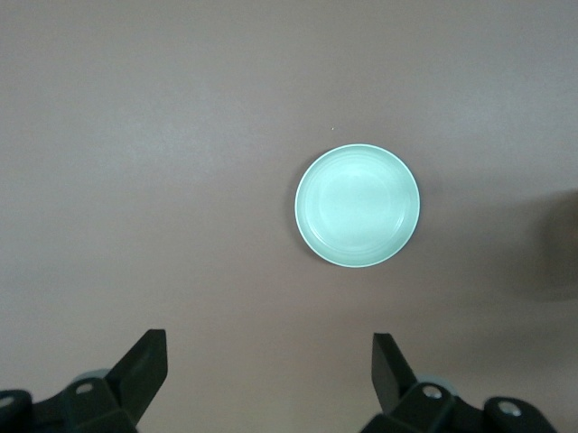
### How broad is the pale green button seen at (358,194)?
Options: 182mm | 114mm
182mm

### How much distance separates the camera from the pale green button seen at (358,194)?
Options: 531mm | 1134mm
531mm

